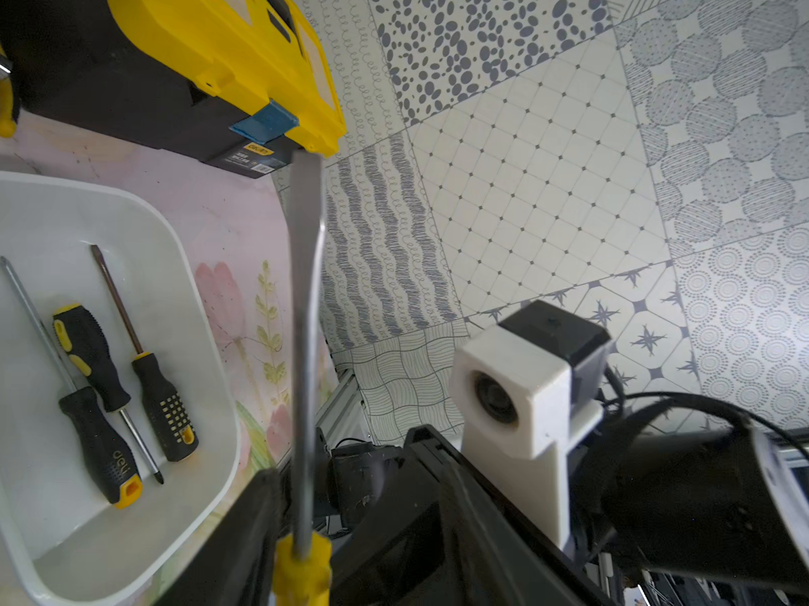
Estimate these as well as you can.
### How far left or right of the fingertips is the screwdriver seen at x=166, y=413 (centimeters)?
16.9 centimeters to the left

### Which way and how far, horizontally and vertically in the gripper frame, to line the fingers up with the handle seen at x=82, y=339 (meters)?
0.206 meters to the left, 0.053 meters down

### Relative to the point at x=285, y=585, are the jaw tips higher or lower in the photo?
higher

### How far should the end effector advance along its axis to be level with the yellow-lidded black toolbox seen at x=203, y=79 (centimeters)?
26.7 centimeters

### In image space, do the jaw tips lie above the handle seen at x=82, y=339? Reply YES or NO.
NO

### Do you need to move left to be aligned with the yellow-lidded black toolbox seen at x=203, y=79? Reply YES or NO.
YES

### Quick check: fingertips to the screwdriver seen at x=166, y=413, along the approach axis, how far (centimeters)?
15.9 centimeters

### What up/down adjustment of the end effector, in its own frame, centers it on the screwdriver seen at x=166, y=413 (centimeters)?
13.2 centimeters down

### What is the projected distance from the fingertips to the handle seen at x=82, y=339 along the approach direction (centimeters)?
14.8 centimeters

